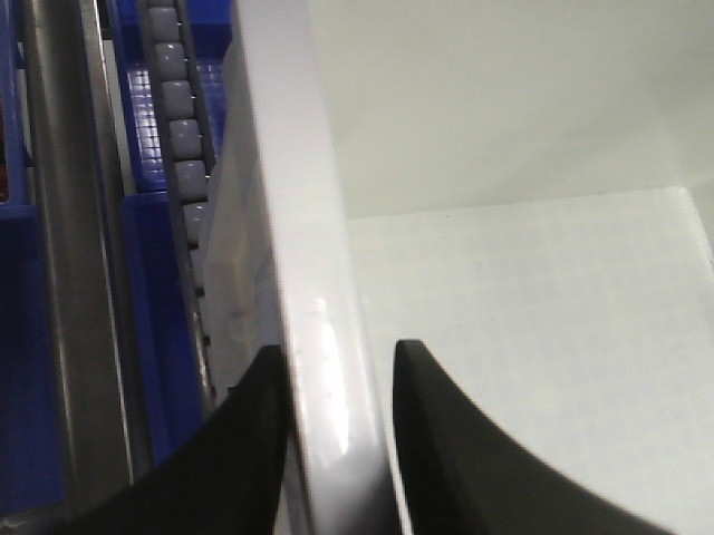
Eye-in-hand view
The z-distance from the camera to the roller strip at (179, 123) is sixteen inches.
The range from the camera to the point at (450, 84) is nine inches.
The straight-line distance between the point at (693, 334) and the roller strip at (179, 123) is sixteen inches.
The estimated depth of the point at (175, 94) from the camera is seventeen inches.
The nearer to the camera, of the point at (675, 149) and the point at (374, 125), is the point at (374, 125).
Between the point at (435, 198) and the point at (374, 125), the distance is four inches.
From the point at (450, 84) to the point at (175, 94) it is eleven inches.
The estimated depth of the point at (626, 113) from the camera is eleven inches.
